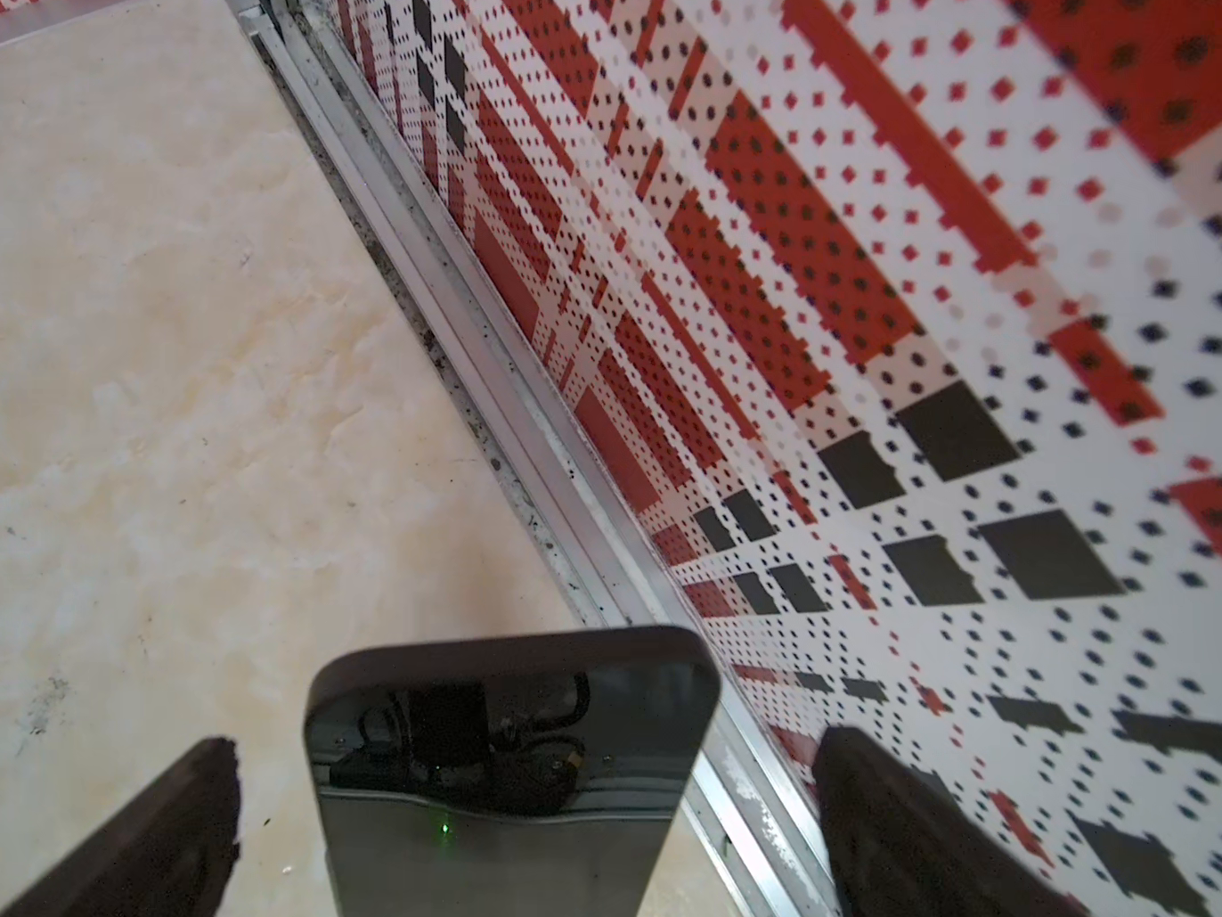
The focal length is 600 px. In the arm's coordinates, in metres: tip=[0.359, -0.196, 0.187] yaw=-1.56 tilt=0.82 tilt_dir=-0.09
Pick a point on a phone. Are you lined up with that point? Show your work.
Phone: at (509, 846)
Going straight down, the gripper lands at: (515, 774)
Offset right in the image ≈ 0.001 m
Offset up in the image ≈ -0.014 m
Image right, in the arm's axes = (cos(yaw), sin(yaw)) = (cos(-1.56), sin(-1.56)) = (0.011, -1.000)
Image up, in the arm's axes = (-sin(yaw), cos(yaw)) = (1.000, 0.011)
Move = offset right * image right + offset up * image up = 0.001 * (0.011, -1.000) + (-0.014) * (1.000, 0.011) = (-0.014, -0.001) m
New position = tip + move = (0.359, -0.196) + (-0.014, -0.001) = (0.345, -0.197) m
Distance to move = sqrt((-0.014)^2 + (-0.001)^2) = 0.014 m
Lined up (within 0.02 m)? 0.014 < 0.02, so yes
